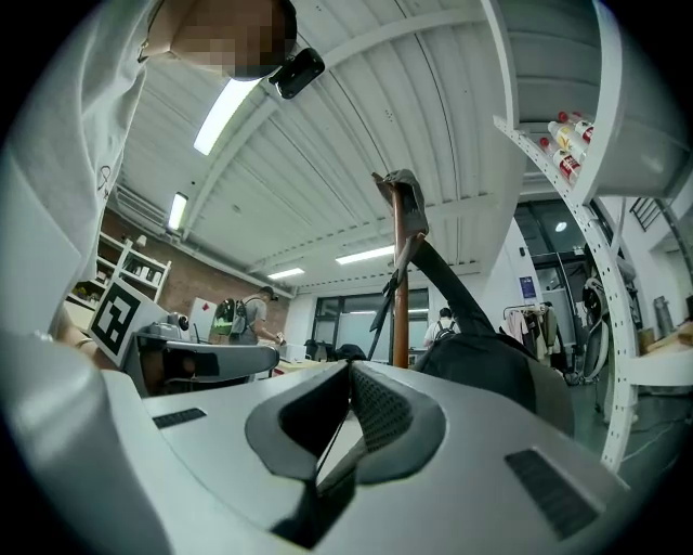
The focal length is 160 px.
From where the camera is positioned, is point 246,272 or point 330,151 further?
point 246,272

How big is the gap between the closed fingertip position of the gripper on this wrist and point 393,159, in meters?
2.023

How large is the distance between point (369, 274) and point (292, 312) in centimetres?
263.9

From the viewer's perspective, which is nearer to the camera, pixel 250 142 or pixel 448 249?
pixel 250 142

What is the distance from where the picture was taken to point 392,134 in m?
1.271

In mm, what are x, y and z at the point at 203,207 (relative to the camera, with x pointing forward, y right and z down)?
(2248, -2649, -1306)

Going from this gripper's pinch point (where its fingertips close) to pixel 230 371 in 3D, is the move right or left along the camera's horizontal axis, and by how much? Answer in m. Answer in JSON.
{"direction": "left", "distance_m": 0.092}

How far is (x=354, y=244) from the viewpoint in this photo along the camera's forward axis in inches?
118.43

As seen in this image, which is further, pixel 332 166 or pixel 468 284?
pixel 468 284

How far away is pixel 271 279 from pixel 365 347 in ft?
10.880

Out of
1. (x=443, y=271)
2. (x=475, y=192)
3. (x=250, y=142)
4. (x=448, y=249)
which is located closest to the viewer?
(x=443, y=271)

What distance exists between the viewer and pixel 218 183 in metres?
1.836

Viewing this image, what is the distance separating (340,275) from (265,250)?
6.495 feet

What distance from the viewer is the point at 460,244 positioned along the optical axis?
2.624 meters

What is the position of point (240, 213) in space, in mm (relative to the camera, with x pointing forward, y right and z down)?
(2426, -1872, -1153)

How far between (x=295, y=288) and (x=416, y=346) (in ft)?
12.737

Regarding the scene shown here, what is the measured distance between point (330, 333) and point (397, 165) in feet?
13.488

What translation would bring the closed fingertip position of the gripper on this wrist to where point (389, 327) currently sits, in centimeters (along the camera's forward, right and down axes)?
(390.7, 103.8, 118.4)

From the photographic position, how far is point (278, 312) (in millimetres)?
4708

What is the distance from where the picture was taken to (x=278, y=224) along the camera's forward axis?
106.07 inches

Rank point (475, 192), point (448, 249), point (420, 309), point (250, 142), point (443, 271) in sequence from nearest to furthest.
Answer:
point (443, 271), point (250, 142), point (475, 192), point (448, 249), point (420, 309)

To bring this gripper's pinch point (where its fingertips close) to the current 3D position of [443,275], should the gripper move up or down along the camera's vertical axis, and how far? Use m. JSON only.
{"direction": "up", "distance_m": 0.061}

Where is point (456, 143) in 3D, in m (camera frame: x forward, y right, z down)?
(1.190, 1.087, -1.373)

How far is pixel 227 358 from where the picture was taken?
110 millimetres

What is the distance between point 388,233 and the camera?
8.527 feet

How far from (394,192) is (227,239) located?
3.946 m

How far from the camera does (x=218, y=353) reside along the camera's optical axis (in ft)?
0.346
